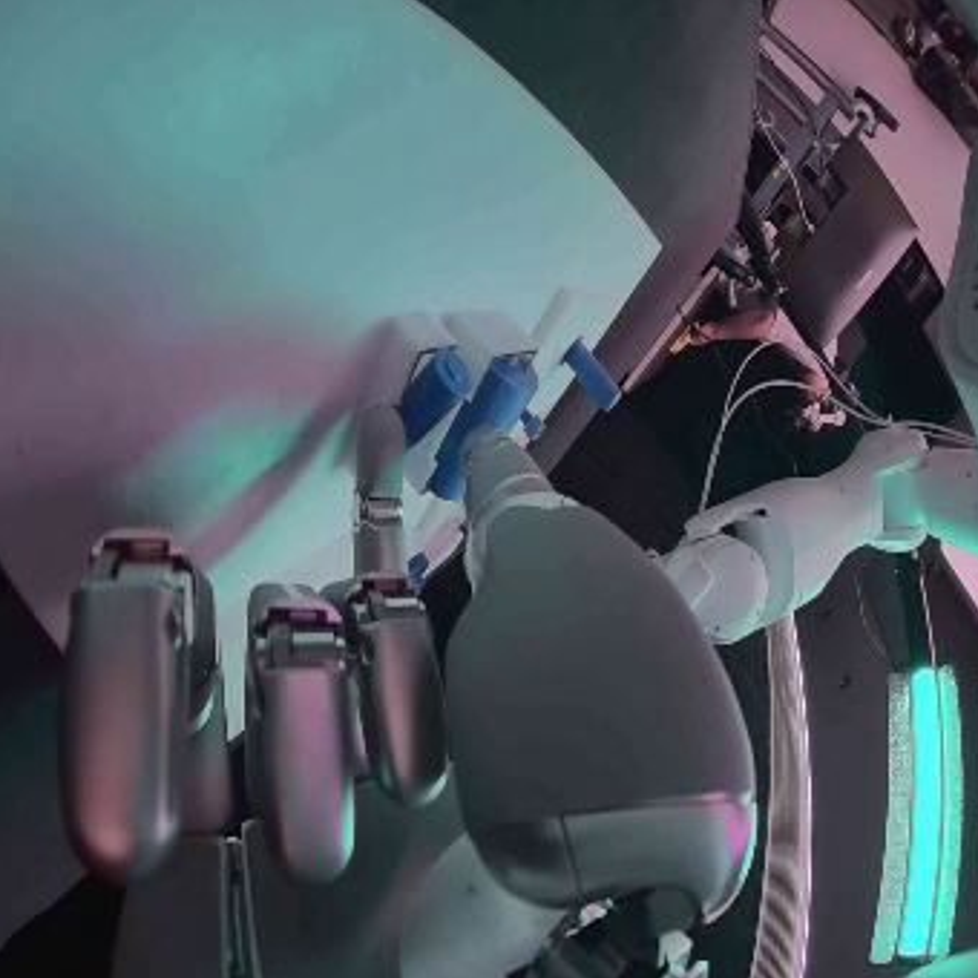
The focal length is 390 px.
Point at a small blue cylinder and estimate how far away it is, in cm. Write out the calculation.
Position in the image: (447, 381)
Edges: (403, 419), (461, 364)
Span in pixels = √((461 − 403)² + (419 − 364)²) = 80 px
Physical span ≈ 2.3 cm
Distance = focal length × physical span ÷ span in pixels = 390 × 2.3 ÷ 80 = 11.2 cm
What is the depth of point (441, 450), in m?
0.154
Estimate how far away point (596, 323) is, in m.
0.251
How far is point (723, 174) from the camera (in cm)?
22.6
